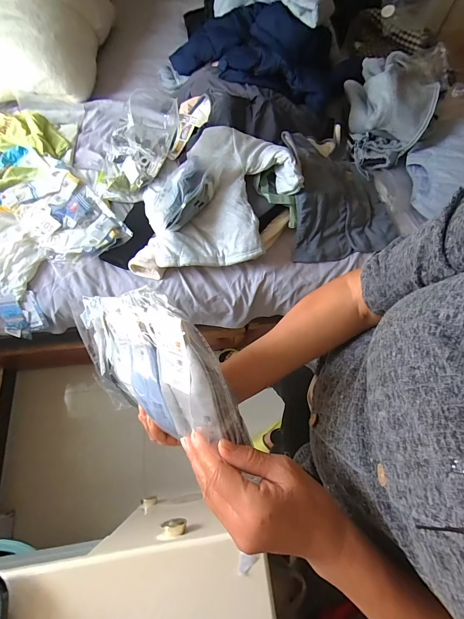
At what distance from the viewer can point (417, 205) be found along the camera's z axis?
964 millimetres

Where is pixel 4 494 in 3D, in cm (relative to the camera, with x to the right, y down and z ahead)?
(-88.0, 71.8, 115.8)

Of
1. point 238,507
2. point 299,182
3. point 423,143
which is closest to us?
point 238,507

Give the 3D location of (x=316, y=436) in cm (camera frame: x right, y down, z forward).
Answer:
(9.0, 13.6, 31.9)

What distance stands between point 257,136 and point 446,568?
3.211ft

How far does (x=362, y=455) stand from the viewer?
0.255 metres

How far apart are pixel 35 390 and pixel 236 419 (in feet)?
4.810

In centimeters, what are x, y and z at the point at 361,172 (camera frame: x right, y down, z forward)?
(44.5, -47.1, 103.0)

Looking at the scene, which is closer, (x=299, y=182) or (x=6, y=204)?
(x=299, y=182)

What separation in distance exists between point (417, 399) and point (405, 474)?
55 millimetres

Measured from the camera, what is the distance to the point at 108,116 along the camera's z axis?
1.086 meters

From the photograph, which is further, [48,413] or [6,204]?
[48,413]

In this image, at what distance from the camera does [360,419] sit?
0.269 meters

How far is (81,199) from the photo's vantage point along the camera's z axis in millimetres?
909

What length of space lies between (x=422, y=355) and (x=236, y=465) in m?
0.163

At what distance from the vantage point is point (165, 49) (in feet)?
4.336

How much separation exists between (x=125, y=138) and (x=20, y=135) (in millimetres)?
498

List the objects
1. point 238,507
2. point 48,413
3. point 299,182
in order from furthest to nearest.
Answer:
point 48,413 → point 299,182 → point 238,507

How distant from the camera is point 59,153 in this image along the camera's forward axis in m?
1.020

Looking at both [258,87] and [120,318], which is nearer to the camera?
[120,318]

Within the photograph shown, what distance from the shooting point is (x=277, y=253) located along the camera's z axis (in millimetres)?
877

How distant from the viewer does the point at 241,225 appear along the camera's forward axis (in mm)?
816

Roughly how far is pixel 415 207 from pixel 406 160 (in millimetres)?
192
